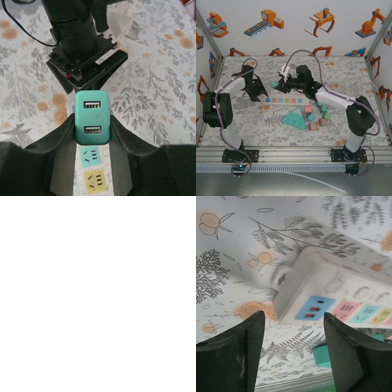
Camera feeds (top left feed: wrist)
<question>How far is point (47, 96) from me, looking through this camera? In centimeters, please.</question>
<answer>Around 36.1 centimeters.</answer>
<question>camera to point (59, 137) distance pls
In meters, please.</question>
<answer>I'd estimate 0.089 meters.</answer>
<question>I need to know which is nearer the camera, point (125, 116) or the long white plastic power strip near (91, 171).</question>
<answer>It looks like the long white plastic power strip near (91, 171) is nearer.</answer>
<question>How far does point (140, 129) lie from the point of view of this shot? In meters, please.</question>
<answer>I'd say 0.347 meters.</answer>
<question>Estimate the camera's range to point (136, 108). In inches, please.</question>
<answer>Close to 14.5 inches.</answer>
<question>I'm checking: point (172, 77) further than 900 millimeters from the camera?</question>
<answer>no</answer>
